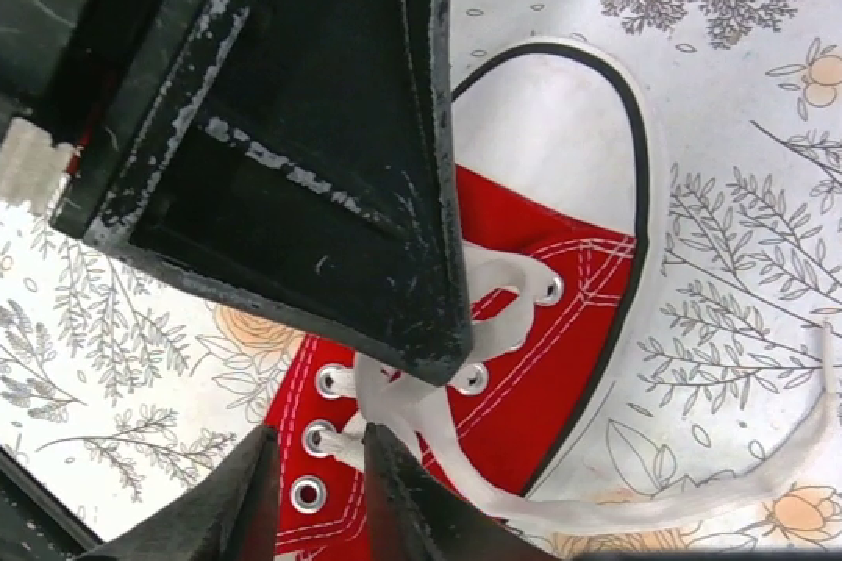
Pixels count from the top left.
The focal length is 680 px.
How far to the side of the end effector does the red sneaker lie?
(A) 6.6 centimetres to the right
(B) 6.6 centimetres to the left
A
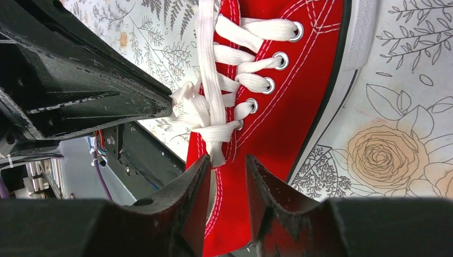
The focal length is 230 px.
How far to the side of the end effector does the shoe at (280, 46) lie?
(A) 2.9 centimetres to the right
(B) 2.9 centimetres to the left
A
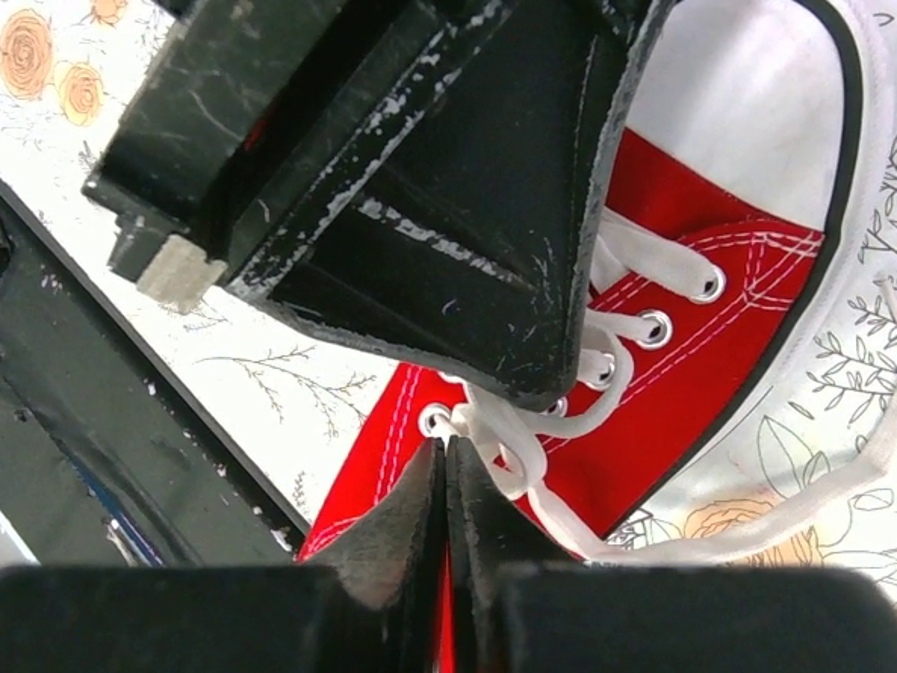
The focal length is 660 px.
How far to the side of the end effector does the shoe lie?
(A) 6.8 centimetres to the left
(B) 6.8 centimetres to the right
B
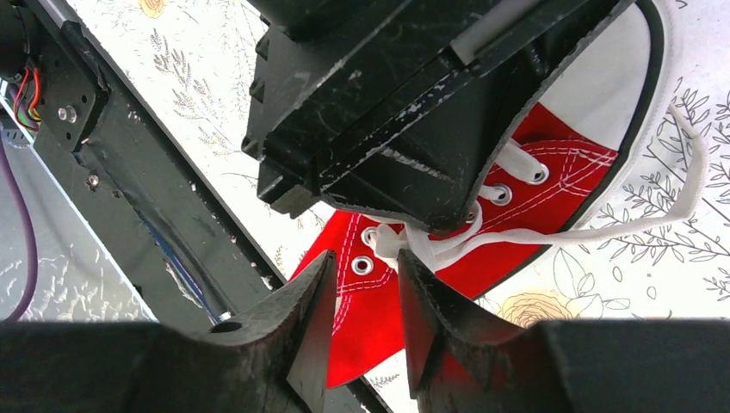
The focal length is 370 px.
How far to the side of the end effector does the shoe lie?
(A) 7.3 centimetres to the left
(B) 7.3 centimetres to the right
B
